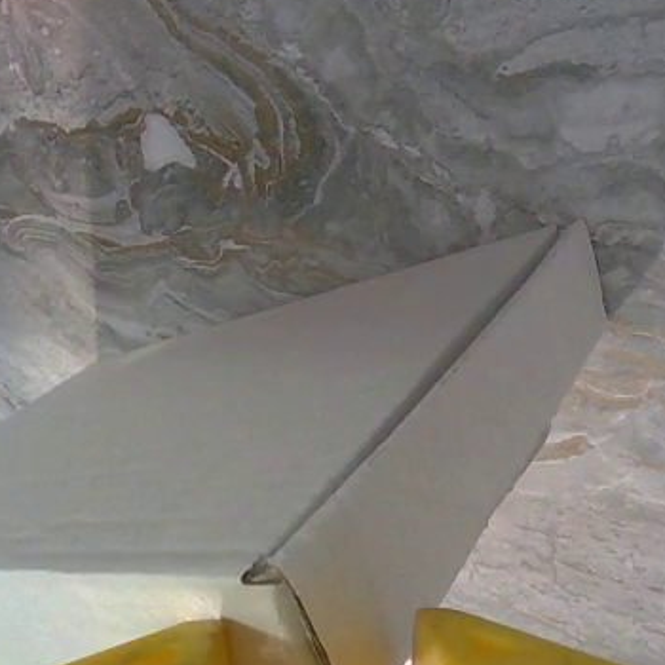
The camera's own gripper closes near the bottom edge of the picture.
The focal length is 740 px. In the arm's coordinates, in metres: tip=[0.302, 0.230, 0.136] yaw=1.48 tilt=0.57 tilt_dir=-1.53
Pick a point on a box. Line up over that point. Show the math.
Box: at (200, 462)
Going straight down, the gripper lands at: (324, 647)
Gap right in the picture ≈ -0.038 m
Gap up in the picture ≈ 0.001 m
Picture right, in the arm's axes = (cos(yaw), sin(yaw)) = (cos(1.48), sin(1.48)) = (0.091, 0.996)
Picture up, in the arm's axes = (-sin(yaw), cos(yaw)) = (-0.996, 0.091)
Move = gap right · picture right + gap up · picture up = -0.038 · (0.091, 0.996) + 0.001 · (-0.996, 0.091) = (-0.004, -0.038) m
Target = tip + move = (0.302, 0.230) + (-0.004, -0.038) = (0.298, 0.192) m
Length of the move = √((-0.004)² + (-0.038)²) = 0.038 m
Lined up already (within 0.02 m)? 0.038 ≥ 0.02, so no
